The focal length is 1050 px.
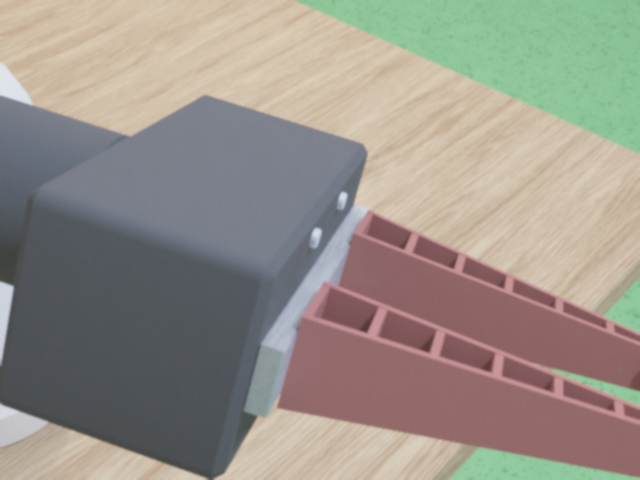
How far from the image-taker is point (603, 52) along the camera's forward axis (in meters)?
2.925

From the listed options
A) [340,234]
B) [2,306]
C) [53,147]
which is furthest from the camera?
[2,306]

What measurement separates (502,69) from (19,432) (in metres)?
2.316

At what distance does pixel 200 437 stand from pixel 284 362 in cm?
2.6

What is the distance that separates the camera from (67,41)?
1125 mm

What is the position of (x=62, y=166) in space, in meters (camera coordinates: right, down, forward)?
(-0.067, -0.019, 0.272)

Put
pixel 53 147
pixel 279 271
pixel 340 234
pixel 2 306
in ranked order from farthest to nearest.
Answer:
pixel 2 306, pixel 340 234, pixel 53 147, pixel 279 271

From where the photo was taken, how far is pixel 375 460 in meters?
0.716

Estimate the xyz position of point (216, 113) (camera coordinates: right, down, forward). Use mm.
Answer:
(-31, -38, 318)

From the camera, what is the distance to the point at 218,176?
10.46 inches

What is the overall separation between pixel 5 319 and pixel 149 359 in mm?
485

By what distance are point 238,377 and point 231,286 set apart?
0.84 inches

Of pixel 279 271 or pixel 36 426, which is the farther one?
pixel 36 426

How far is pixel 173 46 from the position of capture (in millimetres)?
1125

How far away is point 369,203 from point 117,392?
701mm

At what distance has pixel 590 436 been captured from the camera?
9.75 inches

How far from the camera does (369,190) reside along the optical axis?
3.099 ft

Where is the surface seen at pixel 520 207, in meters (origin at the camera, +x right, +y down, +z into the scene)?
(0.178, -0.029, 0.933)

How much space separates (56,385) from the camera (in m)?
0.242

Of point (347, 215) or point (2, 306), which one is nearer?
point (347, 215)

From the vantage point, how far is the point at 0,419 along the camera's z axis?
69.3 cm

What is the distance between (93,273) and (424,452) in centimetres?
52.6

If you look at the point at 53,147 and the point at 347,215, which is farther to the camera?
the point at 347,215
